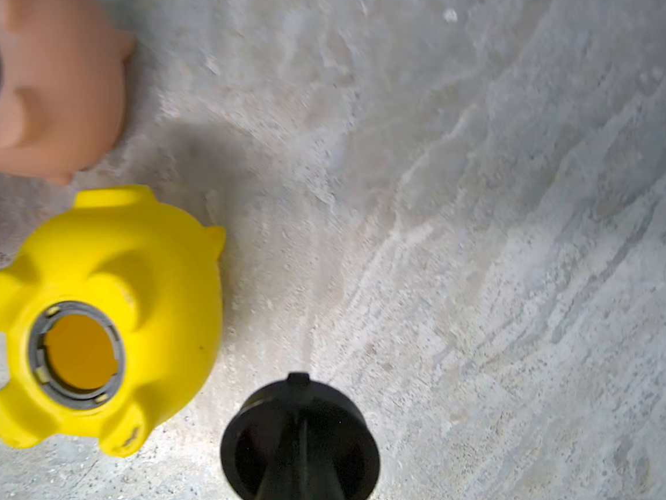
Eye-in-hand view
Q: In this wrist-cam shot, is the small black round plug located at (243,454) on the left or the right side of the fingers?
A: left
